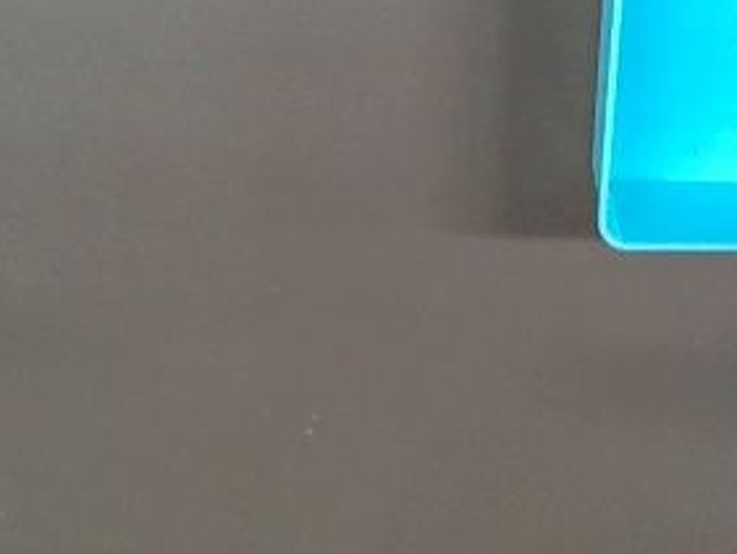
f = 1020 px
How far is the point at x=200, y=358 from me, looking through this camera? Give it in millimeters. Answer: 636 millimeters
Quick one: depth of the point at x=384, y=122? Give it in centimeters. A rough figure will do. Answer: 58 centimeters
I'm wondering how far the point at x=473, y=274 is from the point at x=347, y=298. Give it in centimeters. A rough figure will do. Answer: 8 centimeters
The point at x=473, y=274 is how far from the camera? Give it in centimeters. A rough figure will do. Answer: 60 centimeters
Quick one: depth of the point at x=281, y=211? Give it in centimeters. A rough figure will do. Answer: 60 centimeters
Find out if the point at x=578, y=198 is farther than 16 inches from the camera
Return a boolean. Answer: True
